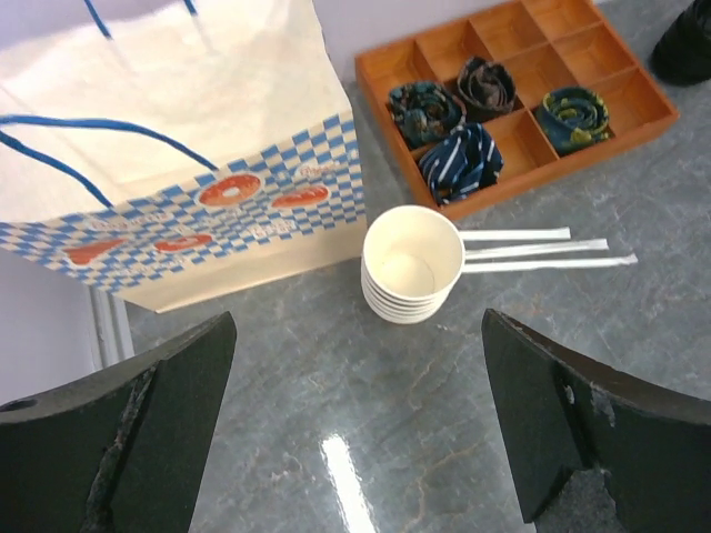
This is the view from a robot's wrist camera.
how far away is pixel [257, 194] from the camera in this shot around 13.5 inches
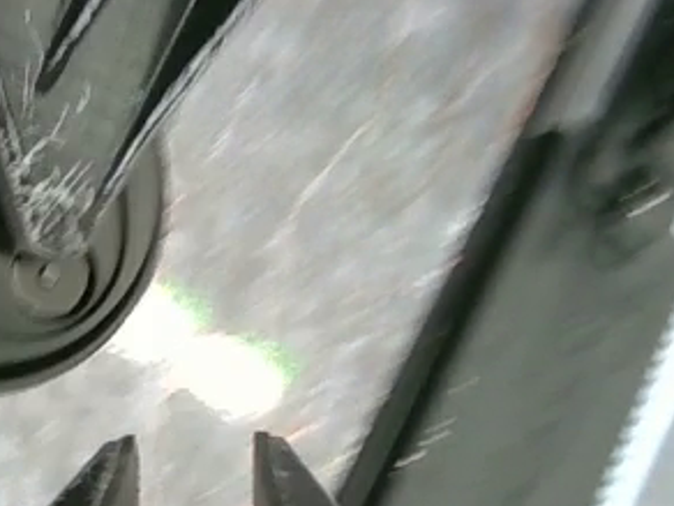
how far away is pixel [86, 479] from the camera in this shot around 4.6 inches
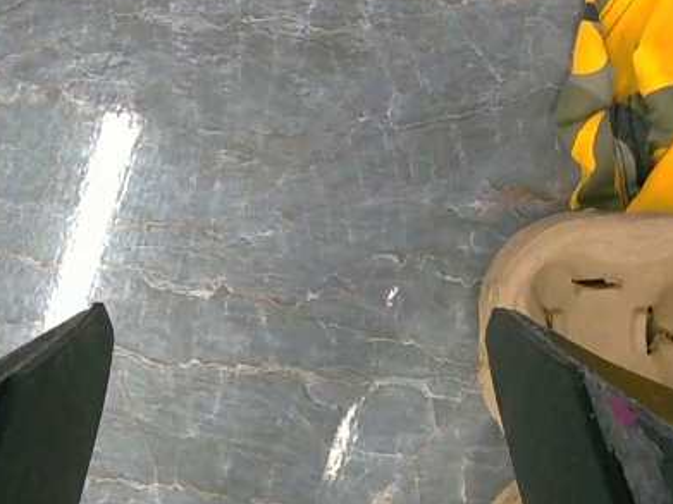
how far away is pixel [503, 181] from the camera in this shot around 12.9 inches
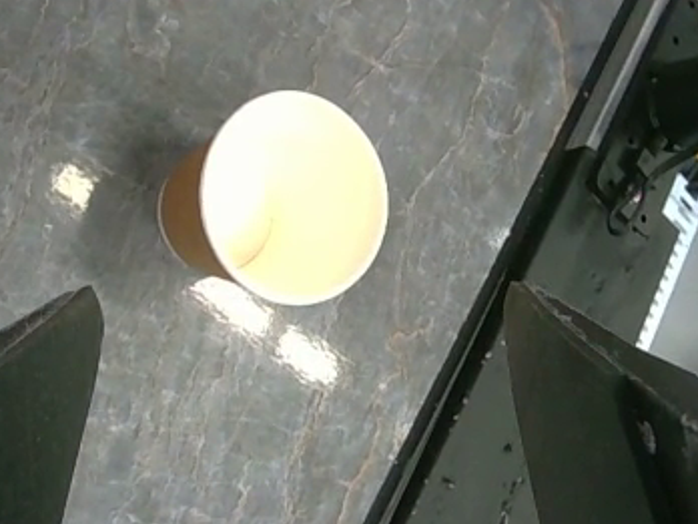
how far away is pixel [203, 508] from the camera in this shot around 15.7 inches
